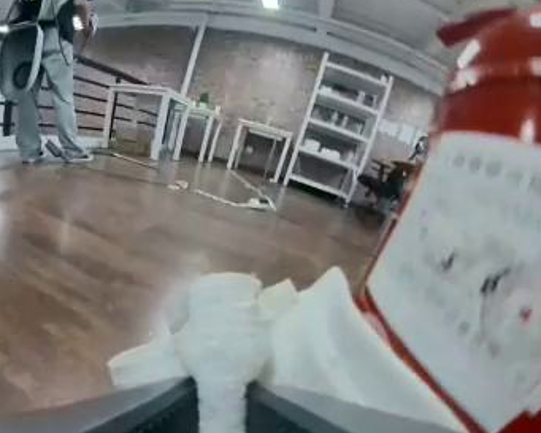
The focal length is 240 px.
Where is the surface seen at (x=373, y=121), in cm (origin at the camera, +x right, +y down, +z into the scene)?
(161.5, -149.1, 366.9)

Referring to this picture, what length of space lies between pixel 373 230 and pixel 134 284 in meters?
2.26

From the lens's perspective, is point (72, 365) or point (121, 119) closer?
point (72, 365)

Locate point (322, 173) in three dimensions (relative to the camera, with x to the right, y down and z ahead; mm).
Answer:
(871, -715, 4060)

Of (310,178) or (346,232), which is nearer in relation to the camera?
(346,232)

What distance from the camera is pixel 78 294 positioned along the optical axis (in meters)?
0.34

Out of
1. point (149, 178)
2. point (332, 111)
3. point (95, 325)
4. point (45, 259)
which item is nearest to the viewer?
point (95, 325)

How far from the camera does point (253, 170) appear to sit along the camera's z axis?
13.617 feet

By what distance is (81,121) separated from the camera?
9.216 ft

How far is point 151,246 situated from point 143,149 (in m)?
2.55

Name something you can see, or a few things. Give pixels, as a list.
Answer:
- cloth (222, 376)
- person (48, 35)

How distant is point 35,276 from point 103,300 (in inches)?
6.59

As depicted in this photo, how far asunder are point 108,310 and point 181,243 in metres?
0.37

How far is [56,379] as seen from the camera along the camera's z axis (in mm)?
181

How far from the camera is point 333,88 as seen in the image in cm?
367.4

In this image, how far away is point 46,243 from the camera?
446 millimetres

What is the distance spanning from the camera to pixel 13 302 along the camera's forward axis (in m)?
0.25

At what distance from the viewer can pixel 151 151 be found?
2.58 m
